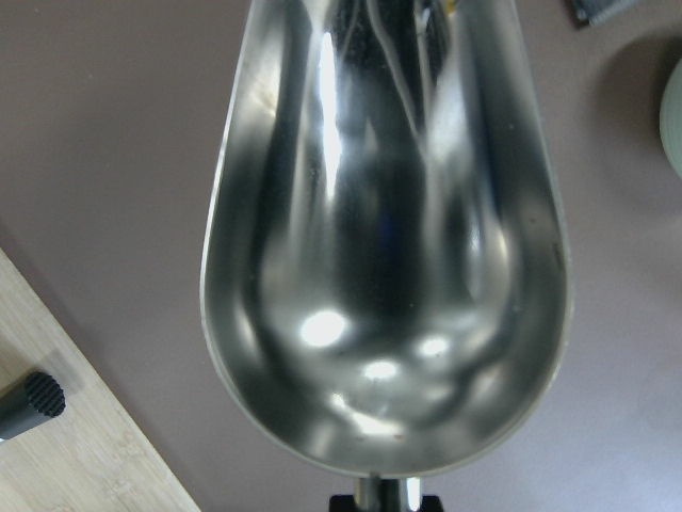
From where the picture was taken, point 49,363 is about 32 centimetres away.
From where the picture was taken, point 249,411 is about 12 centimetres away.
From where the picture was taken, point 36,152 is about 31 centimetres away.
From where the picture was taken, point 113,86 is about 31 centimetres away.
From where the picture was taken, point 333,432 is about 12 centimetres away.
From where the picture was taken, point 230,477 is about 37 centimetres away.
